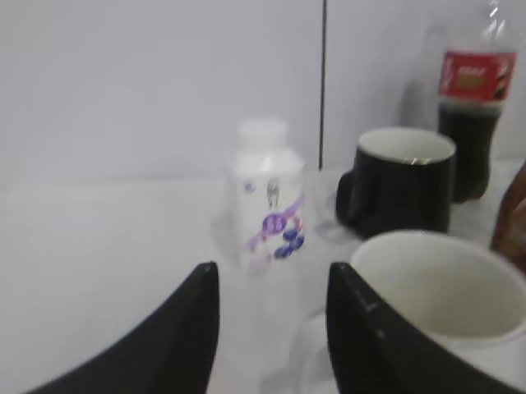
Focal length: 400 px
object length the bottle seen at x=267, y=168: 0.118 m
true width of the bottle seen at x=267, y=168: 0.053 m
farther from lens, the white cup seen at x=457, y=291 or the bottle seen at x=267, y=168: The bottle
